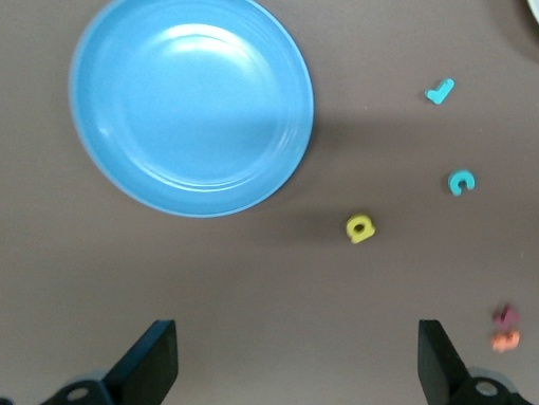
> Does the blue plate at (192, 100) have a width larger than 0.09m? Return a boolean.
true
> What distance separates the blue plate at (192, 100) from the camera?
36cm
